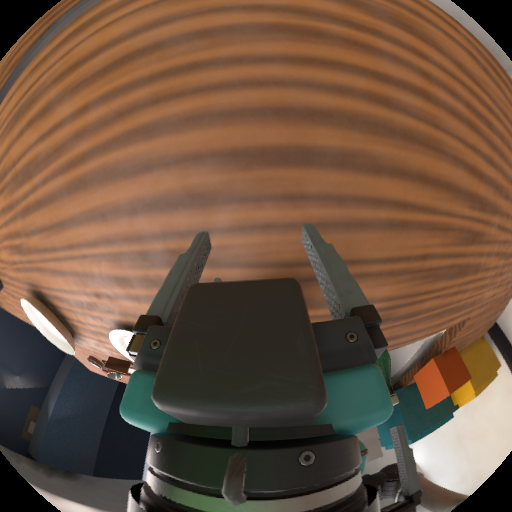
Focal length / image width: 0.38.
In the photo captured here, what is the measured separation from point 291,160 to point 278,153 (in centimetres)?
1.6

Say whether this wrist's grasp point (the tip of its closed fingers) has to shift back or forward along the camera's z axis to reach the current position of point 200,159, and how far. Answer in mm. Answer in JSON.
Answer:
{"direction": "forward", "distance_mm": 19}

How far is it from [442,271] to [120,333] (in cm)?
71.9

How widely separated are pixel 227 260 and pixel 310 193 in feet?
0.44

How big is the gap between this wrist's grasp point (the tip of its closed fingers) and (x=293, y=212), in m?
0.08

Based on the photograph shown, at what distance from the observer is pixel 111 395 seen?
2.71 metres

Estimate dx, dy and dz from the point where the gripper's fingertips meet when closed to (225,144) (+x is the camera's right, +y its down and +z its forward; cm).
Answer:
(-3.2, -10.0, 1.1)

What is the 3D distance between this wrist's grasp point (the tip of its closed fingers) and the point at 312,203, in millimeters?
91

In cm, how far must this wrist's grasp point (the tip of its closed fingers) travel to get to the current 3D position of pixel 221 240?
8.4

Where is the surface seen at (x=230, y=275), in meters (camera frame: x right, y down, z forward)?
(-0.036, 0.027, 0.269)

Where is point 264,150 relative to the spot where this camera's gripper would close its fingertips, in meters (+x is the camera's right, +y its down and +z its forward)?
(0.009, -0.093, 0.015)

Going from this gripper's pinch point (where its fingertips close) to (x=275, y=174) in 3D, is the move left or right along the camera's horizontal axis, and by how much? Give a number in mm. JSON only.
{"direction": "right", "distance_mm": 21}

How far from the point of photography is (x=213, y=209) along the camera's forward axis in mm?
218

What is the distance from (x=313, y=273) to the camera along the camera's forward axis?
26.7 cm

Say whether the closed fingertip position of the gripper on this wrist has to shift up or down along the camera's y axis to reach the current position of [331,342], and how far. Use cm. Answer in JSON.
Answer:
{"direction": "down", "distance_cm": 4.5}

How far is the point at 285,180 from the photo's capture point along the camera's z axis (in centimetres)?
20.0

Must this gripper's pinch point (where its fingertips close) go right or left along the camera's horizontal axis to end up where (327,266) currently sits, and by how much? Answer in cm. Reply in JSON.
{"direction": "right", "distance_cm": 4.2}

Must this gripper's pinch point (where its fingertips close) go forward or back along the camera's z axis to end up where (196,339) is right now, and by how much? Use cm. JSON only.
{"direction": "back", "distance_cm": 13.2}

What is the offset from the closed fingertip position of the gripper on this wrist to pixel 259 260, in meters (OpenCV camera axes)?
(0.005, 0.023, 0.088)

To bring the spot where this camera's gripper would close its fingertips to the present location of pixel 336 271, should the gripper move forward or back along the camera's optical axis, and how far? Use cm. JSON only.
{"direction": "back", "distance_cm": 6.7}
